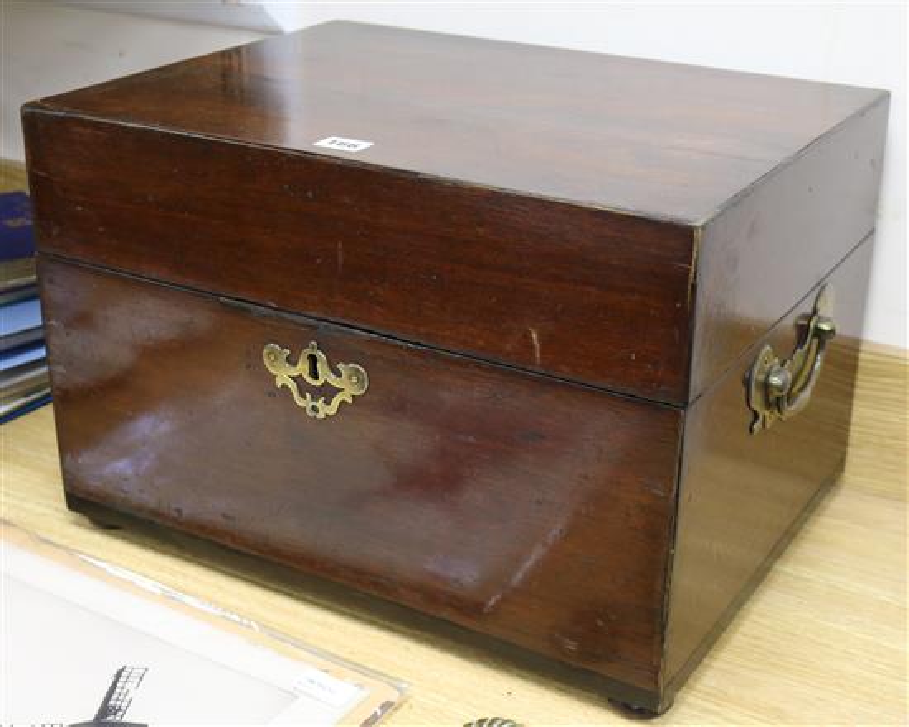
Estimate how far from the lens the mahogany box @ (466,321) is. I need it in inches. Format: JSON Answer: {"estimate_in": 51}
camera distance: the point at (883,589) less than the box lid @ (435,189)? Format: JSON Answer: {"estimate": false}
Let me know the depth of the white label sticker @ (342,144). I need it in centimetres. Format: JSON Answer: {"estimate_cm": 133}
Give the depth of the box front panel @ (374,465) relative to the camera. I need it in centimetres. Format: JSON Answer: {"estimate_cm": 137}
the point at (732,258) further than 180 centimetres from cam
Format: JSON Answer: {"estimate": false}
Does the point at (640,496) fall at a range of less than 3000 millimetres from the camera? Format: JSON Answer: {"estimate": true}
